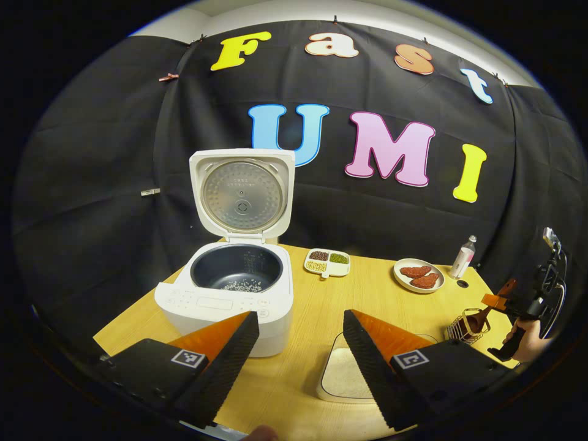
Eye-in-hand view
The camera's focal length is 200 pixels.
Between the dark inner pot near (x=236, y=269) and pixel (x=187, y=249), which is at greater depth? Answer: pixel (x=187, y=249)
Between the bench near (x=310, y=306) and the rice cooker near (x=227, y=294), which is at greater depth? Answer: bench
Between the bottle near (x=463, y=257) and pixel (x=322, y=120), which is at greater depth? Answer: pixel (x=322, y=120)
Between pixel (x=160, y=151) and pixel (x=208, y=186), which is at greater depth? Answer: pixel (x=160, y=151)
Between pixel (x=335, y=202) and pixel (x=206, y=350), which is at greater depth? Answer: pixel (x=335, y=202)
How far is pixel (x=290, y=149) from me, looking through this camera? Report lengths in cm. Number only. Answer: 72.7
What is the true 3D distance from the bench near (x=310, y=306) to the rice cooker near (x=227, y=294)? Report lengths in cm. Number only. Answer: 27.8
